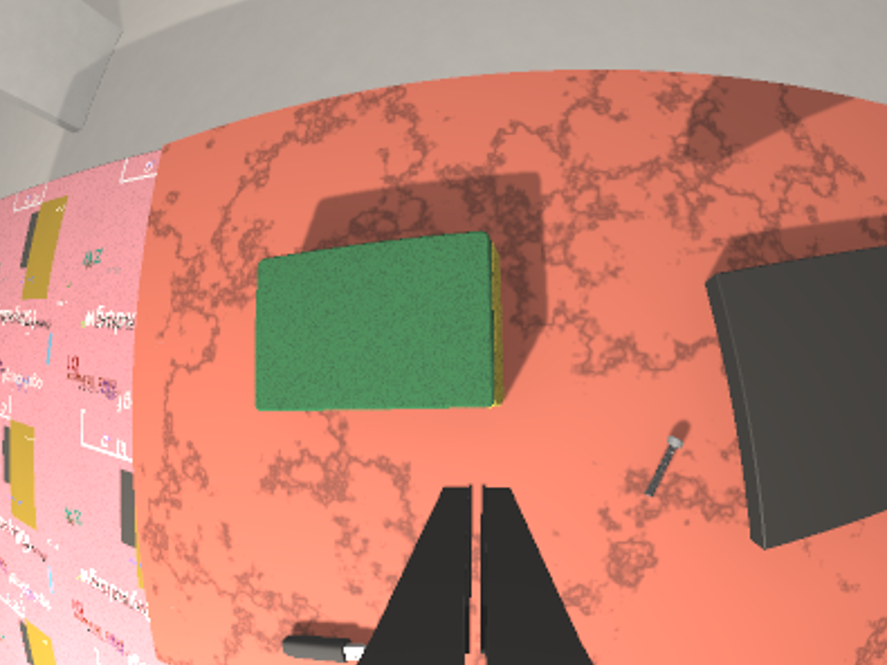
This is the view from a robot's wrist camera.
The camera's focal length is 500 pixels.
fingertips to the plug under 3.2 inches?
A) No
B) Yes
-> A
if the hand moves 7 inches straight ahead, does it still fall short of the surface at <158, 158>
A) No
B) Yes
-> B
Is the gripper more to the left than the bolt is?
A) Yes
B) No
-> A
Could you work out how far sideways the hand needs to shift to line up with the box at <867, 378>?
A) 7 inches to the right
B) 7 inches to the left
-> A
